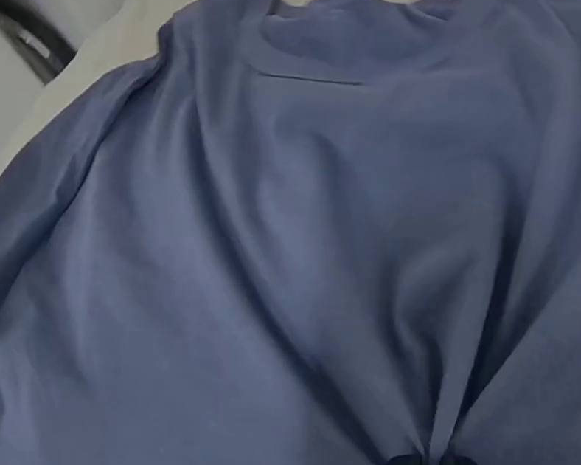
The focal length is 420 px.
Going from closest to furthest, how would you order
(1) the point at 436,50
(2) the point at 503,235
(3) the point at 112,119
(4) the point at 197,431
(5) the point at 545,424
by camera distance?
(5) the point at 545,424 < (2) the point at 503,235 < (4) the point at 197,431 < (1) the point at 436,50 < (3) the point at 112,119

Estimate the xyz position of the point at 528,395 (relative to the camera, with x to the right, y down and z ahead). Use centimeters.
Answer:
(6.9, 4.9, 10.3)

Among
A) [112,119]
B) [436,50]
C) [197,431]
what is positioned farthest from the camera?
[112,119]

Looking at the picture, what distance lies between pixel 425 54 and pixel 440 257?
0.108m

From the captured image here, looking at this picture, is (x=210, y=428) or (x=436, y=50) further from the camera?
(x=436, y=50)

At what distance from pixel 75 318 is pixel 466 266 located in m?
0.184

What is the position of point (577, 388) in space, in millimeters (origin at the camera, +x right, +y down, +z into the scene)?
(84, 47, 97)

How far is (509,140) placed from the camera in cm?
14.2

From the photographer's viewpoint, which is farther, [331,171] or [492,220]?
[331,171]

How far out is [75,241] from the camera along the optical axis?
220mm

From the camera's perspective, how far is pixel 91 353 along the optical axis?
0.185m

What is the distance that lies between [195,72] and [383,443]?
0.225 m

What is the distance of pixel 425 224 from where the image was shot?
0.140m

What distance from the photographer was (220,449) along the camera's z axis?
14.0cm

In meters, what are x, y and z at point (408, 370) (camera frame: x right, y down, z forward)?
(0.035, 0.043, 0.122)

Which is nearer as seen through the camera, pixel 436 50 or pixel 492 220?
pixel 492 220

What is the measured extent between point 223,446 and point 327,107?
0.475ft

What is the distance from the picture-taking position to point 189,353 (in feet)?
0.522

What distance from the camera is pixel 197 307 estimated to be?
164mm

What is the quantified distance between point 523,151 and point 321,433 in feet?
0.407

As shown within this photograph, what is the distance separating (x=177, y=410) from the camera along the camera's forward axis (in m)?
0.155

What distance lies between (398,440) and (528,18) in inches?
7.72

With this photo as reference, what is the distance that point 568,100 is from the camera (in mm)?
132
